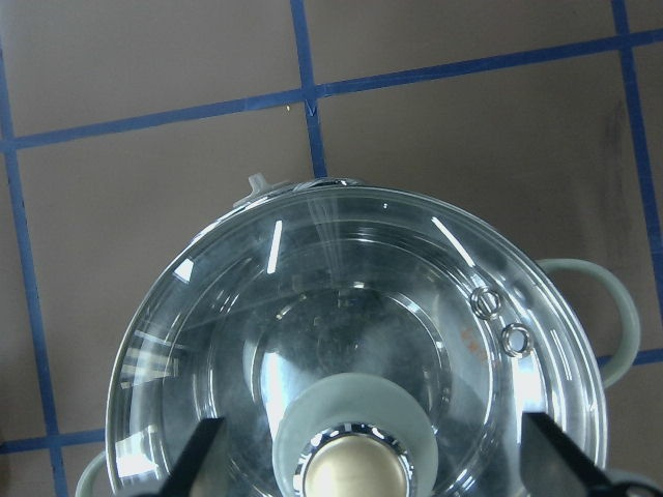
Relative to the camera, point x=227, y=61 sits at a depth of 14.6 in.
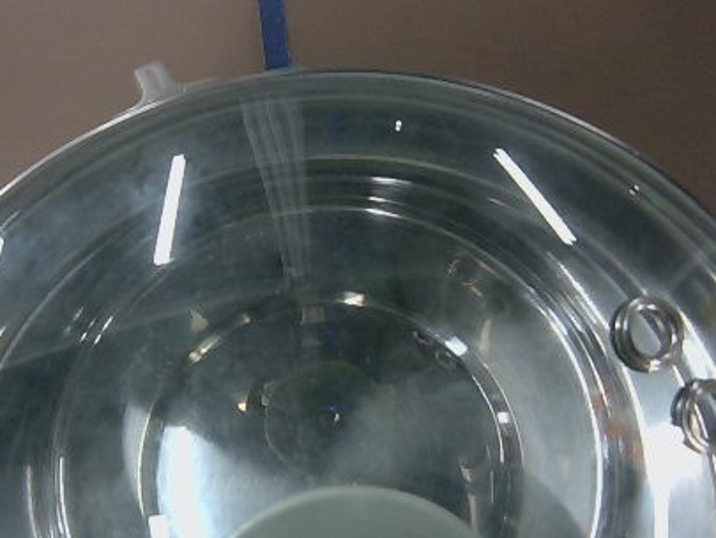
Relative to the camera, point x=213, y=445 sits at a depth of 11.1 in.
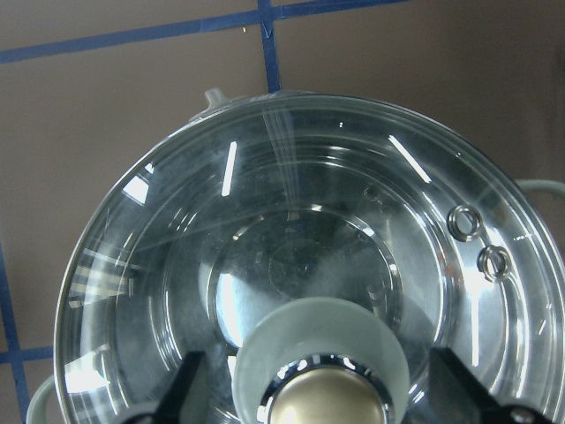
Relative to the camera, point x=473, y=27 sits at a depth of 12.1 in.
